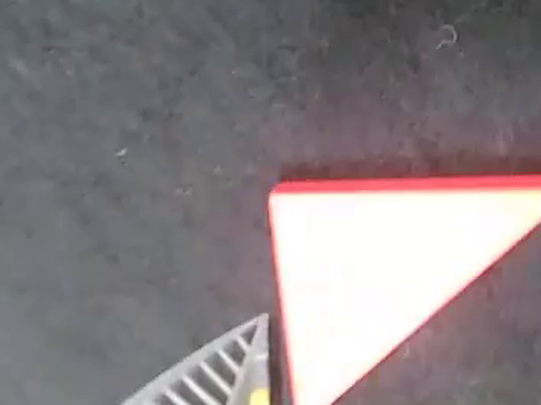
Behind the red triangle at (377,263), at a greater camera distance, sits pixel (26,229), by 1.3 inches.
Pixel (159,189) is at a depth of 7.4 inches.
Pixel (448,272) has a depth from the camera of 6.6 inches.
